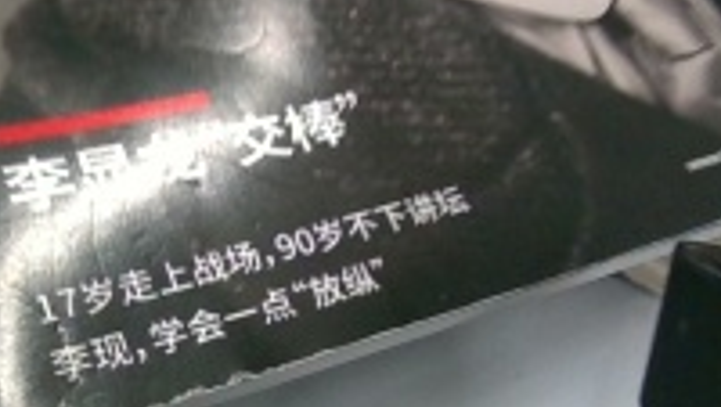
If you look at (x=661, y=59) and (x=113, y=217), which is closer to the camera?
(x=113, y=217)

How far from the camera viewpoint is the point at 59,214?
8.5cm

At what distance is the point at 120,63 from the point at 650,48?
0.074 metres

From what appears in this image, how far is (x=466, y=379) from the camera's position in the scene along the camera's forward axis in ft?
0.442

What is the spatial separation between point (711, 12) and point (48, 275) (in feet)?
0.359

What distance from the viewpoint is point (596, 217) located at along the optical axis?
0.377ft

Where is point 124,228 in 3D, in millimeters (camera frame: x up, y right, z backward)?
(-3, -27, -86)

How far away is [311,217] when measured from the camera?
102mm

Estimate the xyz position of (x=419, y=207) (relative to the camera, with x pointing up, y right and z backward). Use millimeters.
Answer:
(-1, 7, -107)

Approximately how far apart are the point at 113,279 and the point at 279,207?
0.077 ft

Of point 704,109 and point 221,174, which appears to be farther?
point 704,109

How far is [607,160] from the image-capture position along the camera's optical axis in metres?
0.115

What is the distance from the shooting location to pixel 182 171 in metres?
0.091

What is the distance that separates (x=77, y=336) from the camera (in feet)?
0.259

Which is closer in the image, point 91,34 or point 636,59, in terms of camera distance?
point 91,34

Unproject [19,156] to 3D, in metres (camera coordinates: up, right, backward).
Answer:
(0.006, -0.039, -0.087)

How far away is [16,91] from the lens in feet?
0.296

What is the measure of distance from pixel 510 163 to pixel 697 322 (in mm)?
34

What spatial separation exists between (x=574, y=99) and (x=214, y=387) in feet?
0.201

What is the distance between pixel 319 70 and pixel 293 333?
3.4 centimetres

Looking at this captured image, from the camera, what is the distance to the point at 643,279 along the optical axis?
151 mm
